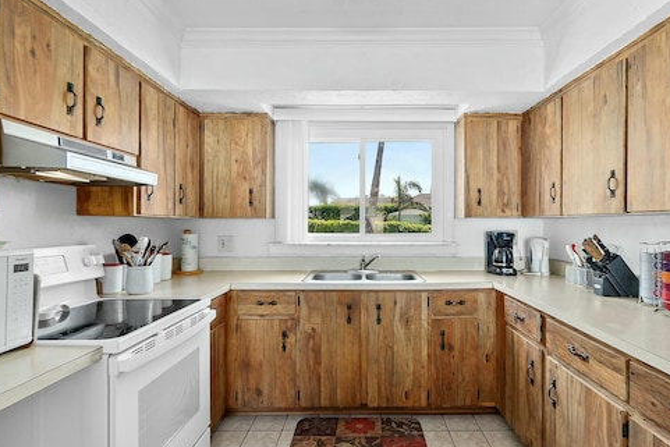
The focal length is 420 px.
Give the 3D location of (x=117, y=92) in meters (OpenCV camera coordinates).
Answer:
(-1.06, -0.65, 2.16)

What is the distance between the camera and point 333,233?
11.1ft

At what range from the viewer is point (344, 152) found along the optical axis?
340 centimetres

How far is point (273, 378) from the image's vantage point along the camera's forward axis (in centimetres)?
270

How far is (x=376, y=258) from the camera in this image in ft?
10.5

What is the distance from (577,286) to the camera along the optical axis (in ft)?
7.74

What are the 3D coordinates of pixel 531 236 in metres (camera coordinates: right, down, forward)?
(1.56, 0.10, 3.17)

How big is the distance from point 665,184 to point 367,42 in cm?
177

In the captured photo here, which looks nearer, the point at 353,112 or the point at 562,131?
the point at 562,131

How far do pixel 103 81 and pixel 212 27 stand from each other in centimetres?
81

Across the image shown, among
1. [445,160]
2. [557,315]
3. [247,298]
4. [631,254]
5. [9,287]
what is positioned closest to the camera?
[9,287]

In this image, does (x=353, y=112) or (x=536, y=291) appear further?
(x=353, y=112)

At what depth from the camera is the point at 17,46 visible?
1.55 meters

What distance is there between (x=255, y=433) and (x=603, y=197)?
235 centimetres

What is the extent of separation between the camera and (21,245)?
78.2 inches

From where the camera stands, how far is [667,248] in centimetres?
187

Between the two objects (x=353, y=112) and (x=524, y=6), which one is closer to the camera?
(x=524, y=6)

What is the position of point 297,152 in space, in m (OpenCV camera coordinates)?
(-0.28, -0.55, 3.28)

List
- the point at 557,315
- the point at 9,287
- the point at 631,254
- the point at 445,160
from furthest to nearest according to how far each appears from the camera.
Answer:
the point at 445,160 → the point at 631,254 → the point at 557,315 → the point at 9,287

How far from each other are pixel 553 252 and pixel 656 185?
1.55 m

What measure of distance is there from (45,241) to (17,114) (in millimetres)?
794

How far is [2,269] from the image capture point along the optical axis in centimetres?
134

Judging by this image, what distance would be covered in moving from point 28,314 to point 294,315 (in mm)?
1491
